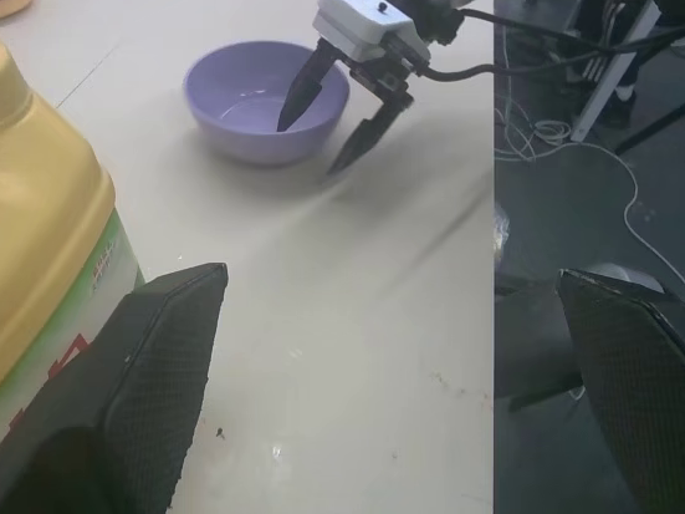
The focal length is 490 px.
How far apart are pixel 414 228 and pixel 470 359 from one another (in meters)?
0.116

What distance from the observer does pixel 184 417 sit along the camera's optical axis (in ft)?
0.261

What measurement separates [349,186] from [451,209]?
3.47 inches

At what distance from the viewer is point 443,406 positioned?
0.309m

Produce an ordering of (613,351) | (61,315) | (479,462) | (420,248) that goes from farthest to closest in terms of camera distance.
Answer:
(420,248) → (479,462) → (61,315) → (613,351)

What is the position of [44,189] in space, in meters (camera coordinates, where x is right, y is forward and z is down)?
(-0.090, 0.149, -0.020)

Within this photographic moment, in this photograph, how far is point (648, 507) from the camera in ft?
0.227

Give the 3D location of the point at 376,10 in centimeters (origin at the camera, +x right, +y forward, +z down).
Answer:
(2.1, 30.0, -15.3)

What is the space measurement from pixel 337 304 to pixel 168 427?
0.908ft

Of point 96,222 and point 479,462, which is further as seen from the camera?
point 479,462

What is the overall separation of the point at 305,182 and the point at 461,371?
0.199 metres

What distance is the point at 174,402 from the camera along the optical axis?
0.244 ft

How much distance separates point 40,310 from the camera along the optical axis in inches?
5.78

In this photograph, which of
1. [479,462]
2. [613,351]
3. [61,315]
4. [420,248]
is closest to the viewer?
[613,351]

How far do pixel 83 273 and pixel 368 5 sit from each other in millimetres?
234

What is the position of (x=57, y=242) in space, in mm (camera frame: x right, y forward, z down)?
(-87, 153, -5)

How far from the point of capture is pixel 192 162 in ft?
1.374

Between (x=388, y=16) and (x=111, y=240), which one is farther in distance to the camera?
(x=388, y=16)

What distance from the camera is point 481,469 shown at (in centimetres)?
28.8

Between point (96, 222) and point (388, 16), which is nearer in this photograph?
point (96, 222)

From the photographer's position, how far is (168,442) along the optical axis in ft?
0.238

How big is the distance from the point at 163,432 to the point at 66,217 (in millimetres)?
110

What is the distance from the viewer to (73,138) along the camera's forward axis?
16.5 cm
